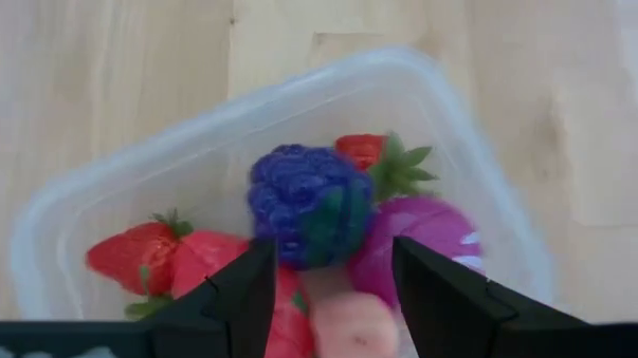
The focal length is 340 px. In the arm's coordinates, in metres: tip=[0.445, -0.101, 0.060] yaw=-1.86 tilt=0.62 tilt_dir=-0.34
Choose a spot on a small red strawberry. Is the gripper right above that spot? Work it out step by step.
Small red strawberry: pixel (135, 252)
Spot straight below the gripper: (328, 253)
Error right in the image ~ -0.077 m
Error up in the image ~ 0.002 m
Image right, in the arm's axes = (cos(yaw), sin(yaw)) = (cos(-1.86), sin(-1.86)) = (-0.285, -0.958)
Image up, in the arm's axes = (-sin(yaw), cos(yaw)) = (0.958, -0.285)
Move = error right * image right + error up * image up = -0.077 * (-0.285, -0.958) + 0.002 * (0.958, -0.285) = (0.024, 0.073) m
Target = tip + move = (0.445, -0.101) + (0.024, 0.073) = (0.469, -0.028) m
Length of the move = sqrt(0.024**2 + 0.073**2) = 0.077 m
Lined up (within 0.02 m)? 0.077 >= 0.02, so no
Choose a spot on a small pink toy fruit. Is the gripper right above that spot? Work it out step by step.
Small pink toy fruit: pixel (354, 327)
Spot straight below the gripper: (328, 253)
Error right in the image ~ 0.010 m
Error up in the image ~ -0.025 m
Image right, in the arm's axes = (cos(yaw), sin(yaw)) = (cos(-1.86), sin(-1.86)) = (-0.285, -0.958)
Image up, in the arm's axes = (-sin(yaw), cos(yaw)) = (0.958, -0.285)
Move = error right * image right + error up * image up = 0.010 * (-0.285, -0.958) + (-0.025) * (0.958, -0.285) = (-0.027, -0.002) m
Target = tip + move = (0.445, -0.101) + (-0.027, -0.002) = (0.418, -0.103) m
Length of the move = sqrt((-0.027)**2 + (-0.002)**2) = 0.027 m
Lined up (within 0.02 m)? 0.027 >= 0.02, so no
